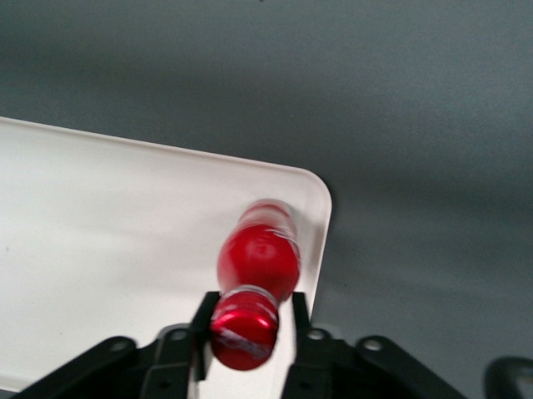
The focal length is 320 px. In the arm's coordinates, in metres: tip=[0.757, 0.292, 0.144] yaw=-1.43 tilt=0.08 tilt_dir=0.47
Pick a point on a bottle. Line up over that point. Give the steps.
Bottle: at (259, 258)
Spot straight below the gripper: (250, 309)
Error right in the picture ~ 0.004 m
Error up in the picture ~ 0.020 m
Picture right, in the arm's axes = (cos(yaw), sin(yaw)) = (cos(-1.43), sin(-1.43)) = (0.140, -0.990)
Picture up, in the arm's axes = (-sin(yaw), cos(yaw)) = (0.990, 0.140)
Move = error right * picture right + error up * picture up = 0.004 * (0.140, -0.990) + 0.020 * (0.990, 0.140) = (0.020, -0.001) m
Target = tip + move = (0.757, 0.292) + (0.020, -0.001) = (0.777, 0.291) m
Length of the move = sqrt(0.020**2 + (-0.001)**2) = 0.02002 m
Lined up already (within 0.02 m)? 0.02002 >= 0.02, so no
